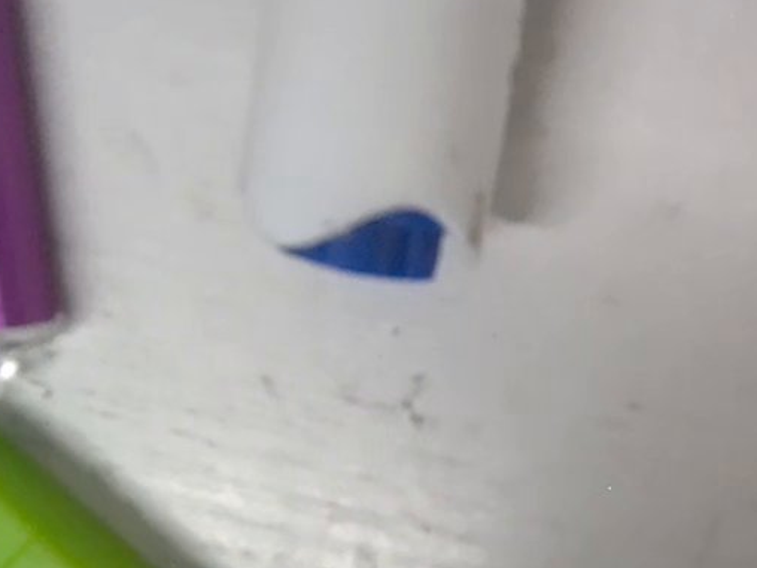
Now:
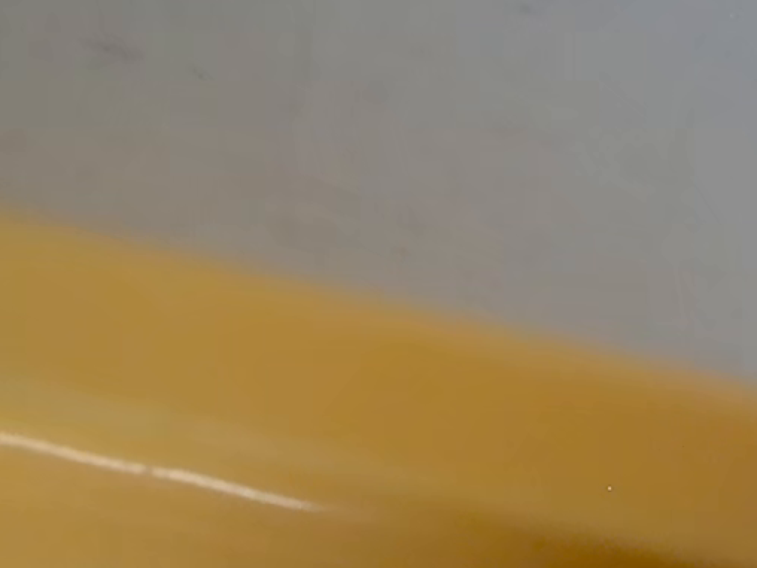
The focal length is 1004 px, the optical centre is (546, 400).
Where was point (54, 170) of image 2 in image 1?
out of view
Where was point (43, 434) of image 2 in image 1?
out of view
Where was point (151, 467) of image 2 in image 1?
out of view
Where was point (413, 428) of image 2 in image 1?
out of view
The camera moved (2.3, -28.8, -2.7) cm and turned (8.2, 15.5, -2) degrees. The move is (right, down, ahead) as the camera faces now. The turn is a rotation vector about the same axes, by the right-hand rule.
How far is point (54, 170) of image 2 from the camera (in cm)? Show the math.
In image 1: out of view, so can't triangulate
Depth by eye: about 9.5 cm
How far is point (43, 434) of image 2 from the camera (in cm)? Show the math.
In image 1: out of view, so can't triangulate
Depth by eye: about 9.4 cm
